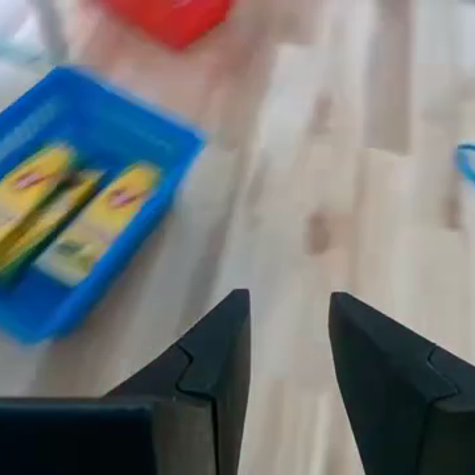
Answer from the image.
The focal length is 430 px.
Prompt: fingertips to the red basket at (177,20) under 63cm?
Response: Yes.

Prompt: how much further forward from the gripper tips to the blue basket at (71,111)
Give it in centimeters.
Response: 20.1

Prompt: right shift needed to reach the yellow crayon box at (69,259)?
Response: No.

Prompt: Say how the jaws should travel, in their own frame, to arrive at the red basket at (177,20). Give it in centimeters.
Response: 7.2 to the left; 10.7 up; 30.2 forward

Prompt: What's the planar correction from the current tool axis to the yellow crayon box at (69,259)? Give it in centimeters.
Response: 12.0 to the left; 4.4 down

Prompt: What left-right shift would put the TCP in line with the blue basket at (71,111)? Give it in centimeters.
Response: 13.0 to the left

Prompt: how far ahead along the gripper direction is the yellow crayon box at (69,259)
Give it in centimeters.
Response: 14.2

